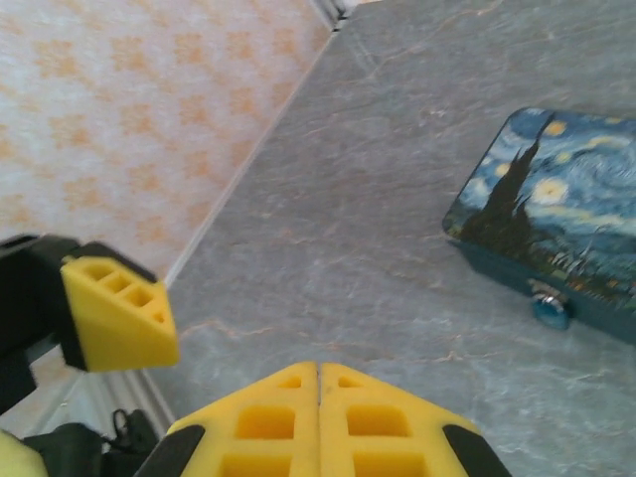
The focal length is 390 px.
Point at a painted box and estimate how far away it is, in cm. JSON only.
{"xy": [540, 219], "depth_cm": 26.7}
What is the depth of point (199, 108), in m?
0.668
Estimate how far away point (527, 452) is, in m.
0.273
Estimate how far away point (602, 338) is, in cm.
27.8
